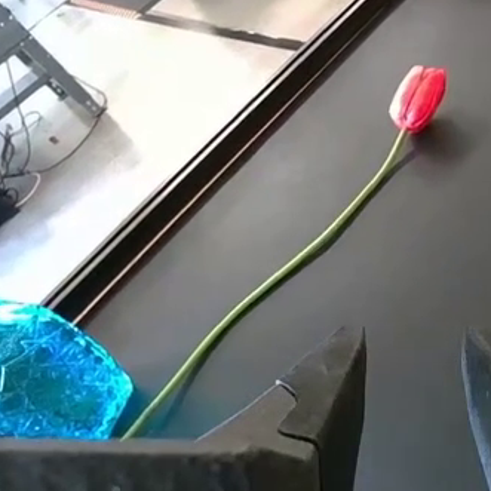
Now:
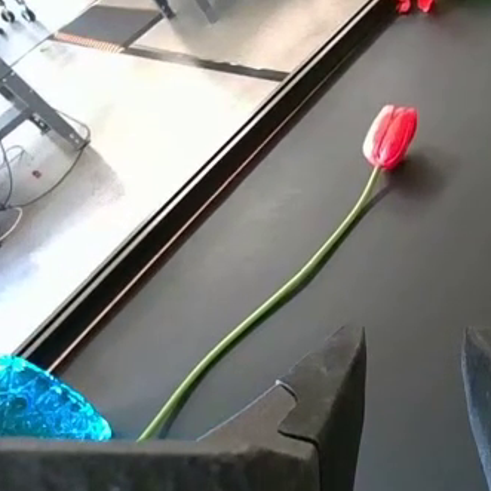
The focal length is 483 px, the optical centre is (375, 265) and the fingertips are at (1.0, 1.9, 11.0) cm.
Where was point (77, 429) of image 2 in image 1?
[100, 382]
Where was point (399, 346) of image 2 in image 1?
[410, 326]
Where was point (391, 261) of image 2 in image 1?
[415, 226]
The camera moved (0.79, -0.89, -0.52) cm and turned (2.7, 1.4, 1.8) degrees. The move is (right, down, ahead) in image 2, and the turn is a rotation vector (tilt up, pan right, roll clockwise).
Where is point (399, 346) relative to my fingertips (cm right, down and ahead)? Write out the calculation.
In image 1: (410, 326)
Lens distortion: small
Without the rotation = (410, 326) rotated by (-2.7, -1.4, -1.8) degrees = (401, 348)
Disparity in x = 401 − 399 = 2 px, too small to triangulate
Estimated depth ≈ 26.9 cm
Right of the camera = (x − centre x) × depth ÷ focal length = (399 − 375) × 26.9 ÷ 483 = 1.3 cm
Down from the camera = (y − centre y) × depth ÷ focal length = (346 − 265) × 26.9 ÷ 483 = 4.5 cm
Offset = (right, down, depth) − fingertips = (1.3, 4.5, 26.9) − (1.0, 1.9, 11.0) = (0.3, 2.6, 15.9) cm
Would the fingertips close on that exact spot? no
